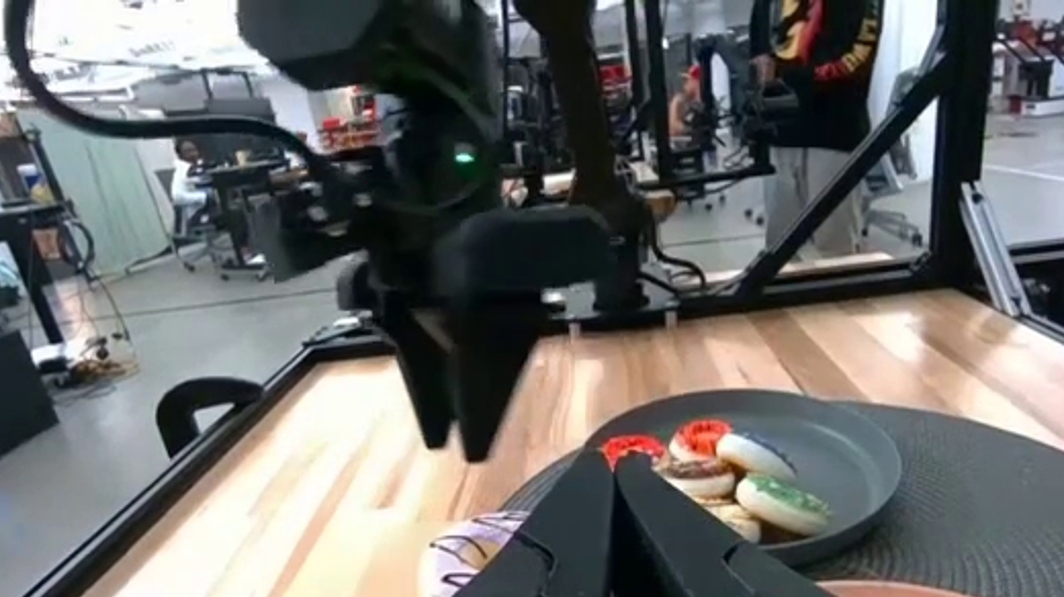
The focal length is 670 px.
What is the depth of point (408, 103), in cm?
27.9
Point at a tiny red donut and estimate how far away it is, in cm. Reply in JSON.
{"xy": [623, 440], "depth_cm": 47.2}
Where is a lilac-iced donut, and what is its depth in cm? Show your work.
Pixel: (459, 553)
Opposite edges: (418, 589), (506, 512)
Apparent size = sqrt((506 - 418)^2 + (589 - 512)^2) = 117 px
Physical size: about 6.6 cm
Distance = focal length * physical size / apparent size = 670 * 6.6 / 117 = 37.8 cm
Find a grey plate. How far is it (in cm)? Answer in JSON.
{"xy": [841, 450], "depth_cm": 44.2}
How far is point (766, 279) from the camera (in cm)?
72.8
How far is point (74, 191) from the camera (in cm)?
416.8
